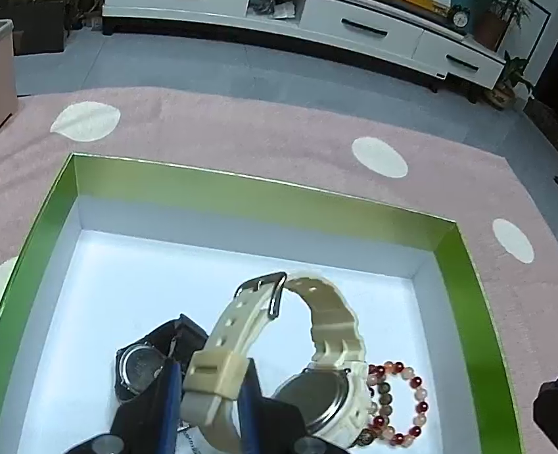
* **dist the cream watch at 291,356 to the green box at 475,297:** 13 cm
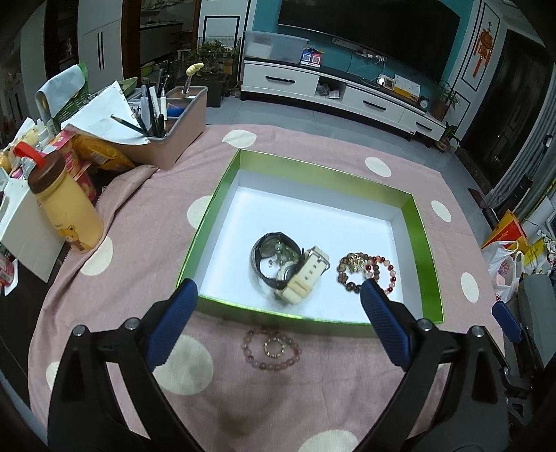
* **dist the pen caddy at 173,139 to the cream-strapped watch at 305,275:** 31 cm
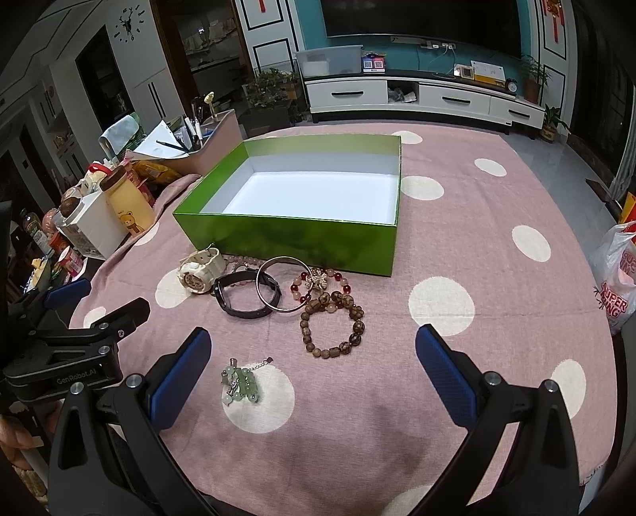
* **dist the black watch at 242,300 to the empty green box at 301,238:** 10 cm
